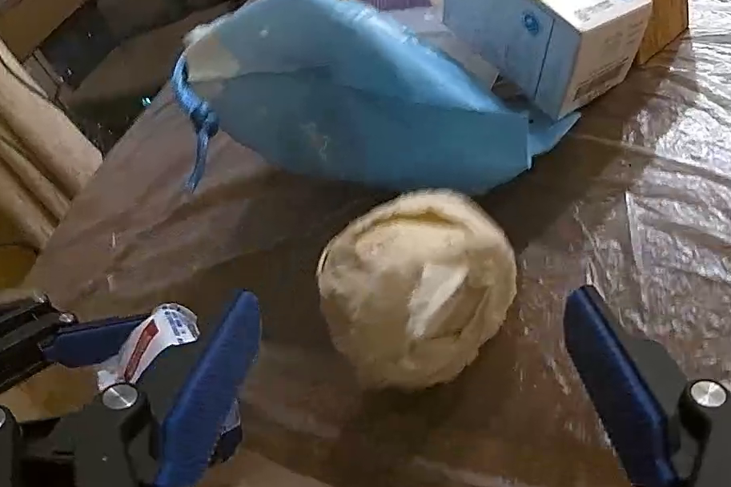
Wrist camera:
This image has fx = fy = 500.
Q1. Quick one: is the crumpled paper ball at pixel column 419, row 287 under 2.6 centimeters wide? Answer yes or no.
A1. No.

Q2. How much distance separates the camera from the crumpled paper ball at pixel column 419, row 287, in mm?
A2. 111 millimeters.

